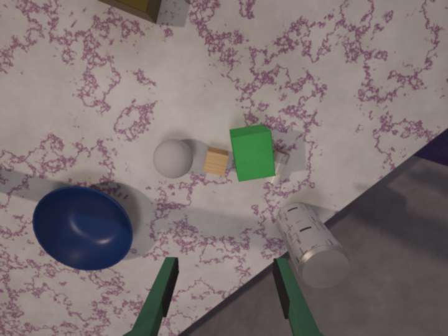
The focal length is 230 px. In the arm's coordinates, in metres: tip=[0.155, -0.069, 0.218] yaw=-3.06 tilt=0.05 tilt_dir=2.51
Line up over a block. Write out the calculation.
Block: pixel (216, 161)
Going straight down, the gripper lands at: (220, 158)
Gap right in the picture ≈ -0.006 m
Gap up in the picture ≈ -0.003 m
Picture right, in the arm's axes = (cos(yaw), sin(yaw)) = (cos(-3.06), sin(-3.06)) = (-0.997, -0.082)
Picture up, in the arm's axes = (-sin(yaw), cos(yaw)) = (0.082, -0.997)
Move = gap right × picture right + gap up × picture up = -0.006 × (-0.997, -0.082) + (-0.003) × (0.082, -0.997) = (0.006, 0.003) m
Target = tip + move = (0.155, -0.069) + (0.006, 0.003) = (0.161, -0.066) m
Distance to move = √(0.006² + 0.003²) = 0.007 m
Lined up before moving (within 0.02 m)? 0.007 < 0.02, so yes
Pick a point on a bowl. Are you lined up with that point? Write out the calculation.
Bowl: pixel (82, 227)
Going straight down, the gripper lands at: (220, 158)
Gap right in the picture ≈ -0.232 m
Gap up in the picture ≈ -0.128 m
Picture right, in the arm's axes = (cos(yaw), sin(yaw)) = (cos(-3.06), sin(-3.06)) = (-0.997, -0.082)
Picture up, in the arm's axes = (-sin(yaw), cos(yaw)) = (0.082, -0.997)
Move = gap right × picture right + gap up × picture up = -0.232 × (-0.997, -0.082) + (-0.128) × (0.082, -0.997) = (0.221, 0.147) m
Target = tip + move = (0.155, -0.069) + (0.221, 0.147) = (0.376, 0.078) m
Distance to move = √(0.221² + 0.147²) = 0.265 m
Lined up (within 0.02 m)? 0.265 ≥ 0.02, so no
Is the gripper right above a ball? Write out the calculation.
Ball: pixel (173, 159)
Going straight down, the gripper lands at: (220, 158)
Gap right in the picture ≈ -0.063 m
Gap up in the picture ≈ 0.007 m
Picture right, in the arm's axes = (cos(yaw), sin(yaw)) = (cos(-3.06), sin(-3.06)) = (-0.997, -0.082)
Picture up, in the arm's axes = (-sin(yaw), cos(yaw)) = (0.082, -0.997)
Move = gap right × picture right + gap up × picture up = -0.063 × (-0.997, -0.082) + 0.007 × (0.082, -0.997) = (0.063, -0.002) m
Target = tip + move = (0.155, -0.069) + (0.063, -0.002) = (0.218, -0.071) m
Distance to move = √(0.063² + (-0.002)²) = 0.063 m
Lined up (within 0.02 m)? 0.063 ≥ 0.02, so no
